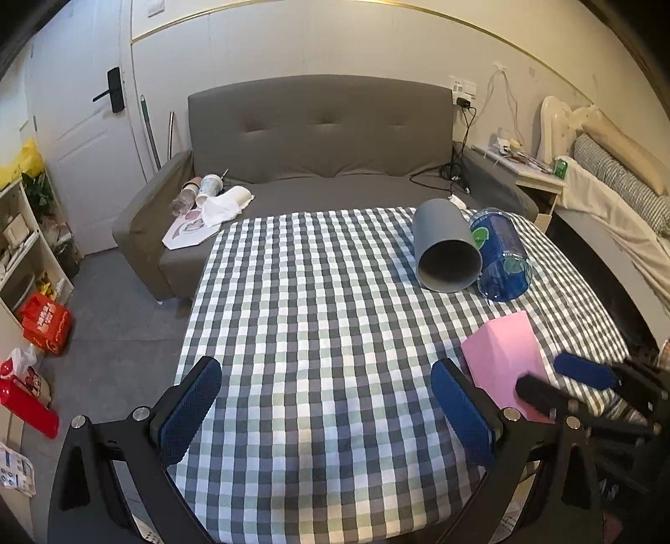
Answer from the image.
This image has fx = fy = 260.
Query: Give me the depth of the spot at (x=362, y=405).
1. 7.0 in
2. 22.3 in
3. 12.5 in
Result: 1.
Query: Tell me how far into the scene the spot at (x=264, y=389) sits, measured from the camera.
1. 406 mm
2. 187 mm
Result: 2.
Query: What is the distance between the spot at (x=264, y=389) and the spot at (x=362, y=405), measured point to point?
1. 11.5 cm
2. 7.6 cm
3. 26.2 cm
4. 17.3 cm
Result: 2.
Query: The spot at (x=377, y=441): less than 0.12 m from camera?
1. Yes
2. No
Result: 2.
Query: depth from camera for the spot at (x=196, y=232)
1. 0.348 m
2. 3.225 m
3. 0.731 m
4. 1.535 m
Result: 3.
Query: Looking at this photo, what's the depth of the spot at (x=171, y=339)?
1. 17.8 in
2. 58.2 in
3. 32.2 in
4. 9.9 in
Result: 3.
